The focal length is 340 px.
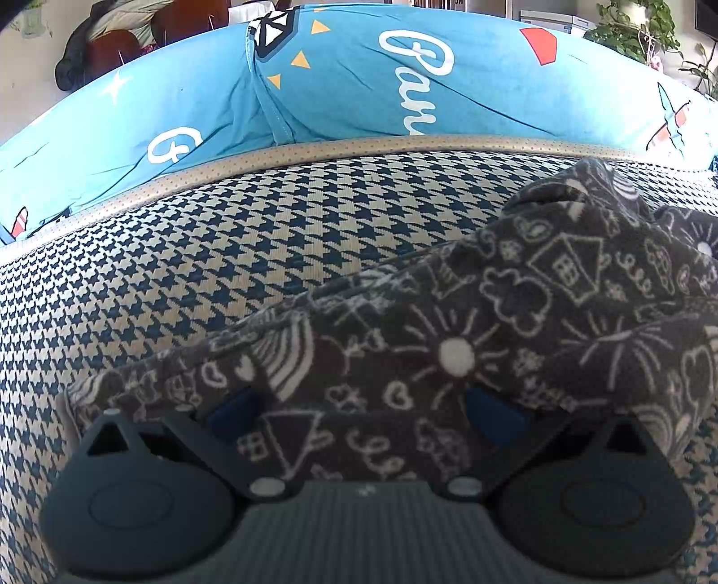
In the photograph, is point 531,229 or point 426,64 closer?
point 531,229

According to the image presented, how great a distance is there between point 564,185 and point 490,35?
0.277 metres

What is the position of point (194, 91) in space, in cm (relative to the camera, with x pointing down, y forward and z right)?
(-23.8, 27.1, -18.6)

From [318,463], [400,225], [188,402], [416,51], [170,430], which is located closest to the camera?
[170,430]

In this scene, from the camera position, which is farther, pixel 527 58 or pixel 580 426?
pixel 527 58

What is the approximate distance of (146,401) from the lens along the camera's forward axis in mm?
133

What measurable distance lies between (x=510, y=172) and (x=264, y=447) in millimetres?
306

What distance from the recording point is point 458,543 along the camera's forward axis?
4.5 centimetres

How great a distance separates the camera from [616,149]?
1.115 feet

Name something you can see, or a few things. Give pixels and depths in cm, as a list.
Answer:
- navy-and-cream houndstooth cushion (225,252): 22.8 cm
- bright blue printed sheet (337,90): 29.6 cm

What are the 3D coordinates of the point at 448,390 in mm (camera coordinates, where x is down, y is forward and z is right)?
(33, 132, 34)

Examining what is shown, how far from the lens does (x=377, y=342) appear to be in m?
0.147

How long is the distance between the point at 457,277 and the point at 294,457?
0.350ft

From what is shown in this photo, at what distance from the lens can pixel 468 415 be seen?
0.408 ft

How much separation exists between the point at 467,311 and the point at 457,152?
246mm

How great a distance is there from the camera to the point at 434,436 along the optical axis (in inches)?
4.80

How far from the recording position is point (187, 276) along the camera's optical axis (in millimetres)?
216

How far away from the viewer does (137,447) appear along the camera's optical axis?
0.205ft
